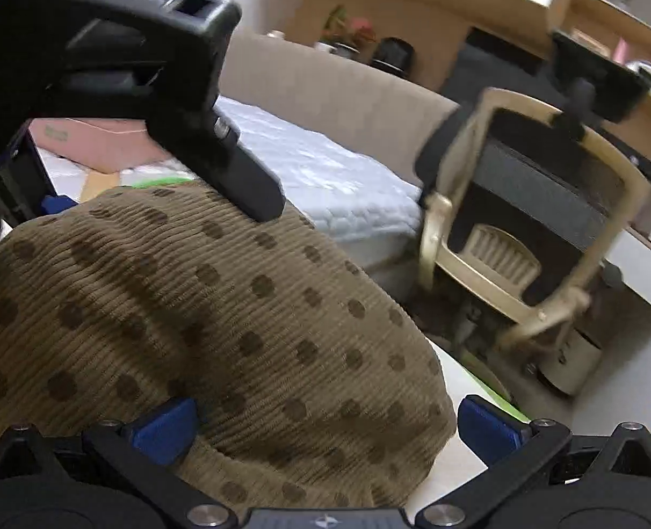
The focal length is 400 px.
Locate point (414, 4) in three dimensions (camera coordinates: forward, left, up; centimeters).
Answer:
(169.1, -44.4, 133.2)

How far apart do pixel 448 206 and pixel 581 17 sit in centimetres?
142.4

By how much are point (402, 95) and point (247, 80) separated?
701mm

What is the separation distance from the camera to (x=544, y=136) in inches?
31.61

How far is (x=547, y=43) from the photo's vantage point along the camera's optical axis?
4.463 ft

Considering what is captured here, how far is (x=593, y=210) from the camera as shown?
797mm

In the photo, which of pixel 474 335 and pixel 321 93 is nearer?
pixel 474 335

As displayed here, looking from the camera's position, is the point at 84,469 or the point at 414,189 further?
the point at 414,189

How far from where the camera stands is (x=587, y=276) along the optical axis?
842 mm

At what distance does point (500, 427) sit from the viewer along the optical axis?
0.095 m

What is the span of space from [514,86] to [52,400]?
181.5 cm

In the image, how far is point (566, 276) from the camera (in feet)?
2.868

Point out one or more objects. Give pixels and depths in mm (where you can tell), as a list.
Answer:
- quilted mattress [322,176]
- beige chair [525,231]: 926 mm
- pink box [95,144]: 399 mm

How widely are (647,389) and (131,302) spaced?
145.1 cm

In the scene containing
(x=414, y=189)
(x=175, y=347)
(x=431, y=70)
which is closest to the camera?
(x=175, y=347)

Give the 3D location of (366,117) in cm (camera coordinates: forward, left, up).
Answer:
(138.0, -14.5, 53.4)

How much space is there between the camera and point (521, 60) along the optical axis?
1451 mm

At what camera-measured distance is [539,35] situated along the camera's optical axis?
1332 millimetres
